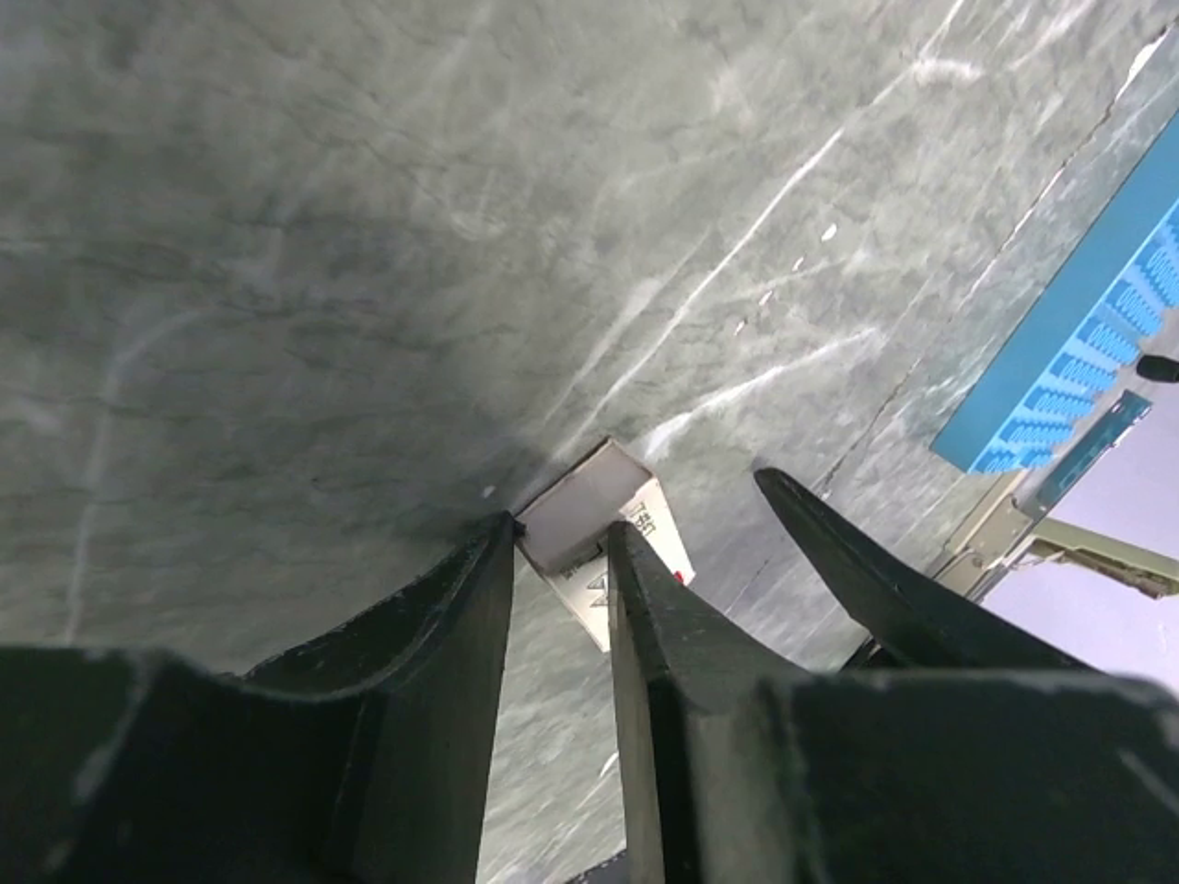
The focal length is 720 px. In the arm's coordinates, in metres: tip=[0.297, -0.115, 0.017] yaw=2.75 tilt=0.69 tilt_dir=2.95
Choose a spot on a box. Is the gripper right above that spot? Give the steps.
Box: pixel (594, 538)
Spot straight below the gripper: (558, 532)
Gap right in the image ≈ 0.004 m
Gap up in the image ≈ 0.001 m
Image right, in the arm's axes = (cos(yaw), sin(yaw)) = (cos(2.75), sin(2.75)) = (-0.924, 0.382)
Image up, in the arm's axes = (-sin(yaw), cos(yaw)) = (-0.382, -0.924)
Move = gap right × image right + gap up × image up = 0.004 × (-0.924, 0.382) + 0.001 × (-0.382, -0.924) = (-0.004, 0.001) m
Goal = tip + move = (0.297, -0.115) + (-0.004, 0.001) = (0.293, -0.114) m
Length of the move = √((-0.004)² + 0.001²) = 0.004 m
Lined up (within 0.02 m)? 0.004 < 0.02, so yes
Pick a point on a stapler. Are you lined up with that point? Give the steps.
Stapler: pixel (888, 593)
Spot straight below the gripper: (558, 532)
Gap right in the image ≈ 0.072 m
Gap up in the image ≈ -0.037 m
Image right, in the arm's axes = (cos(yaw), sin(yaw)) = (cos(2.75), sin(2.75)) = (-0.924, 0.382)
Image up, in the arm's axes = (-sin(yaw), cos(yaw)) = (-0.382, -0.924)
Move = gap right × image right + gap up × image up = 0.072 × (-0.924, 0.382) + (-0.037) × (-0.382, -0.924) = (-0.052, 0.062) m
Goal = tip + move = (0.297, -0.115) + (-0.052, 0.062) = (0.245, -0.053) m
Length of the move = √((-0.052)² + 0.062²) = 0.081 m
Lined up (within 0.02 m)? 0.081 ≥ 0.02, so no
